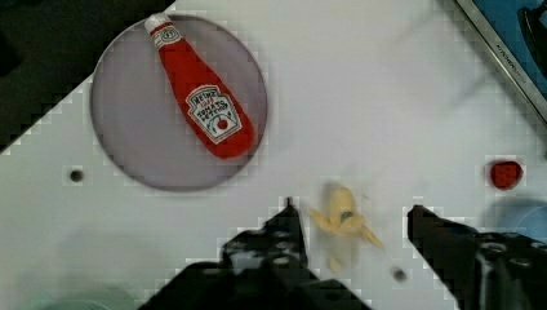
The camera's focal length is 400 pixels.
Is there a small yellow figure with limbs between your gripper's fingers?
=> Yes, there is a small yellow figure there.
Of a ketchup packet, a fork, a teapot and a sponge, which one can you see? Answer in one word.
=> Ketchup
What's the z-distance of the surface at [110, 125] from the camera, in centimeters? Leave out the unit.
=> 54
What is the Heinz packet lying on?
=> A round grey plate
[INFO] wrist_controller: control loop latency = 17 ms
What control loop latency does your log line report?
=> The log line reports a control loop latency of 17 ms.
